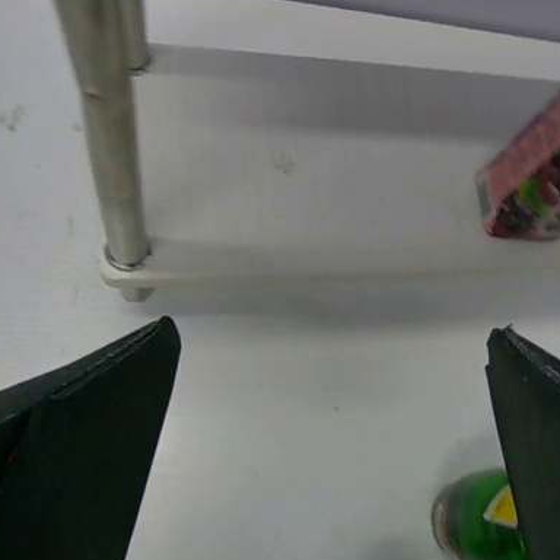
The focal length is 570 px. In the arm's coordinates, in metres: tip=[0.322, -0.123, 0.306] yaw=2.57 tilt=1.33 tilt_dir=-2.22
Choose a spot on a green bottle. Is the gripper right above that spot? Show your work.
Green bottle: pixel (474, 515)
Where the gripper would land: (223, 462)
Offset right in the picture ≈ 0.151 m
Offset up in the picture ≈ -0.034 m
Picture right, in the arm's axes = (cos(yaw), sin(yaw)) = (cos(2.57), sin(2.57)) = (-0.841, 0.541)
Picture up, in the arm's axes = (-sin(yaw), cos(yaw)) = (-0.541, -0.841)
Move = offset right · picture right + offset up · picture up = 0.151 · (-0.841, 0.541) + (-0.034) · (-0.541, -0.841) = (-0.109, 0.110) m
Goal = tip + move = (0.322, -0.123) + (-0.109, 0.110) = (0.213, -0.013) m
Distance to move = √((-0.109)² + 0.110²) = 0.155 m
Lined up (within 0.02 m)? 0.155 ≥ 0.02, so no
